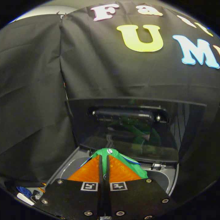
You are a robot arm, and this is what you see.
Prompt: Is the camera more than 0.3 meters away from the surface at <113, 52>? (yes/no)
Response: Yes

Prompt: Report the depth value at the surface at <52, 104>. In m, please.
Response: Close to 0.601 meters.

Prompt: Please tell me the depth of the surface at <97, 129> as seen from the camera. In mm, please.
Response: It's roughly 283 millimeters from the lens.

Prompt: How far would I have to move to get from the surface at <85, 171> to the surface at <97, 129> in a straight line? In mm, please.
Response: About 195 millimeters.

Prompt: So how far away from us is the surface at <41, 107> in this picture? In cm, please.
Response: It's roughly 54.5 centimeters from the lens.

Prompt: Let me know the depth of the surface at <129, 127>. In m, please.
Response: I'd estimate 0.238 meters.

